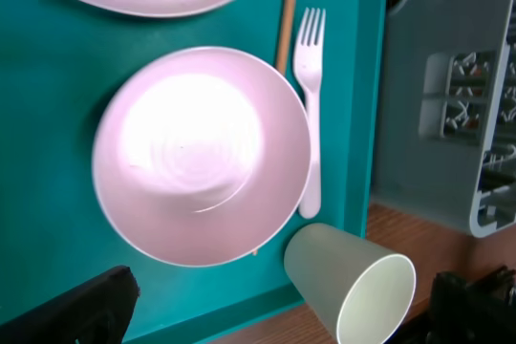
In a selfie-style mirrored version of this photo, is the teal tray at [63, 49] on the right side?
yes
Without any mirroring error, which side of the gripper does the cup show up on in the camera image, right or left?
right
